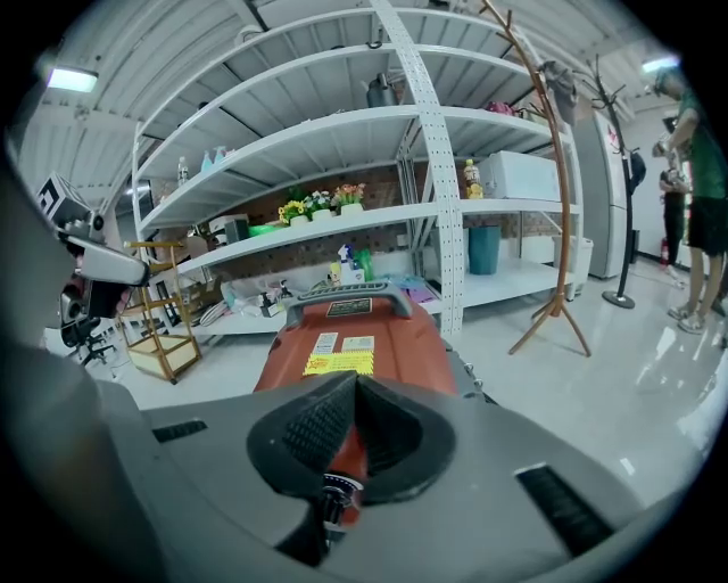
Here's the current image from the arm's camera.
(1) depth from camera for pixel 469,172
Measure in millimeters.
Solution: Around 623 mm.
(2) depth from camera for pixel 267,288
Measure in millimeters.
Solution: Around 1179 mm.
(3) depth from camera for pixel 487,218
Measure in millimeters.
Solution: Around 1165 mm.
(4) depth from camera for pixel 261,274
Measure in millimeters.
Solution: Around 1413 mm.
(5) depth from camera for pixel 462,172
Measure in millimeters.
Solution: Around 1064 mm.
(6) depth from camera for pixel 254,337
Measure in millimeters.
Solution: Around 1067 mm.
